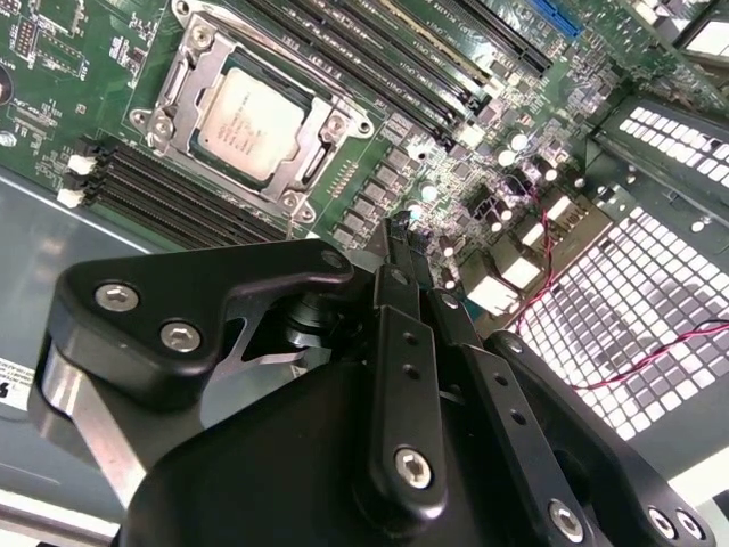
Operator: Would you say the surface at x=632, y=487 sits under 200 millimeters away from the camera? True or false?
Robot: True
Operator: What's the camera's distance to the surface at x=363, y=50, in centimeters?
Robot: Maybe 20.1 centimeters.
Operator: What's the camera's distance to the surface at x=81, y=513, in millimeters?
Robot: Approximately 134 millimeters.
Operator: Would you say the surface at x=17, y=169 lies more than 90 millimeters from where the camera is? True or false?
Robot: True
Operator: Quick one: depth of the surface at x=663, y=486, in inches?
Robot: It's 3.4 inches away.
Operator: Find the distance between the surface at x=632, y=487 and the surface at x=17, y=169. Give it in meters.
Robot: Best guess: 0.288 meters.
